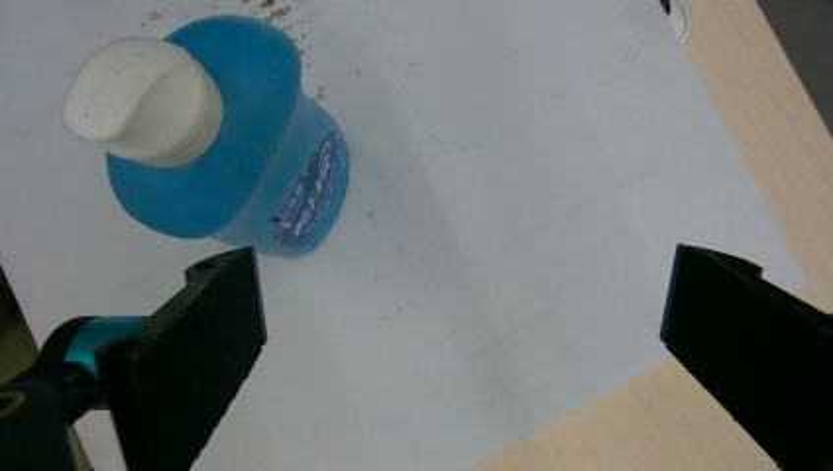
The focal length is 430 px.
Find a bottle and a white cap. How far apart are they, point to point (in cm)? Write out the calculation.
Bottle: at (224, 146), depth ≈ 12.9 cm
White cap: at (142, 108), depth ≈ 10.1 cm
Difference in the image plane ≈ 0.8 cm
Depth difference = 12.9 - 10.1 = 2.8 cm
Distance = √(difference in the image plane² + depth difference²) = √(0.8² + 2.8²) = 2.9 cm
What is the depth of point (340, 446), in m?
0.29
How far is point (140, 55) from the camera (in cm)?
10.5
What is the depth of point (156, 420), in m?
0.06
